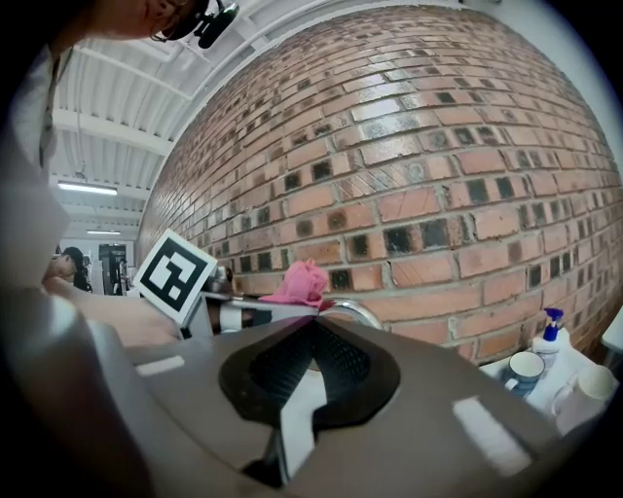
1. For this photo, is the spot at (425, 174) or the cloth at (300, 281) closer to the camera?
cloth at (300, 281)
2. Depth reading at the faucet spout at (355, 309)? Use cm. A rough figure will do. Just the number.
19
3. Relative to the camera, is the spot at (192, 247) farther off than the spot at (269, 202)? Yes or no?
No
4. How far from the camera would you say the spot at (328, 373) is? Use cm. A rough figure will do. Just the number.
9
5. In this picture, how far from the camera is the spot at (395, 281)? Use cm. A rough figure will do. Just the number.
24
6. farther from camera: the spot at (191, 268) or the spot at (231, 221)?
spot at (231, 221)
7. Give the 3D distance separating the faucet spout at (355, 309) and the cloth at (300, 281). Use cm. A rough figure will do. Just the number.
9
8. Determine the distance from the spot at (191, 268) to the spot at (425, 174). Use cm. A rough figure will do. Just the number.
36
